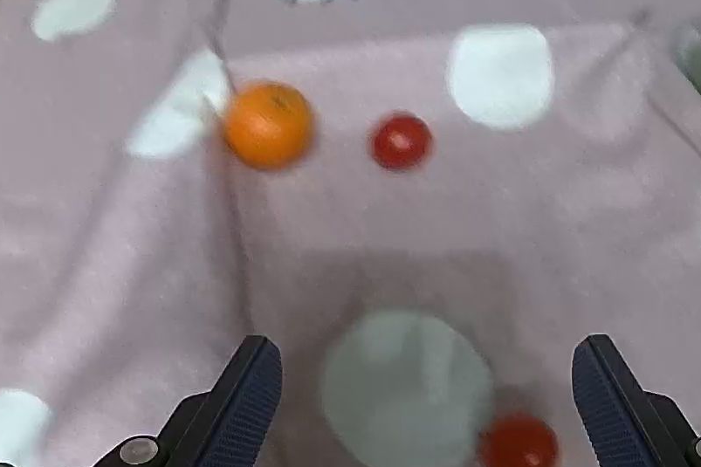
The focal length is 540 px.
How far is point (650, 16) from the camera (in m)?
0.40
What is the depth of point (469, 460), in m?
0.19
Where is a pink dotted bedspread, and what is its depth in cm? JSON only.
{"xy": [436, 218], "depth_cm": 25.8}
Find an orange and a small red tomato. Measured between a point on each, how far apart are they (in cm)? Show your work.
Orange: pixel (267, 122), depth ~ 23.8 cm
Small red tomato: pixel (401, 140), depth ~ 26.0 cm
Gap across the image ~ 6.1 cm
Depth gap = 26.0 - 23.8 = 2.2 cm
Total distance = sqrt(gap across the image**2 + depth gap**2) = sqrt(6.1**2 + 2.2**2) = 6.5 cm
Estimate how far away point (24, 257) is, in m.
0.21
